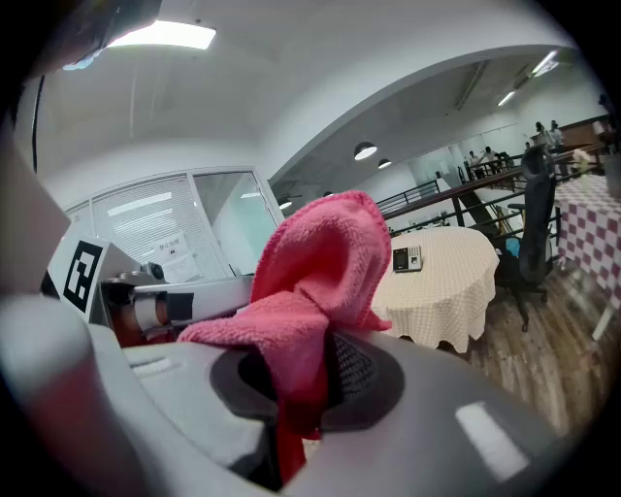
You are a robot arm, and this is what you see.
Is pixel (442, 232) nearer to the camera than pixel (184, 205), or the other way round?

pixel (442, 232)

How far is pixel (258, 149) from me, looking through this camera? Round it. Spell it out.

two hundred sixty-one centimetres

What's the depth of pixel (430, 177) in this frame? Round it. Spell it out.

six hundred twenty centimetres

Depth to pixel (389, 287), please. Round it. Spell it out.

eighty-three centimetres

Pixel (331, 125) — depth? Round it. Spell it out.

one hundred seventy-one centimetres

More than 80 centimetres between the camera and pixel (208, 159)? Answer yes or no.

yes

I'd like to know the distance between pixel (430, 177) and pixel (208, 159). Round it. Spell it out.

nine hundred fifty-four centimetres

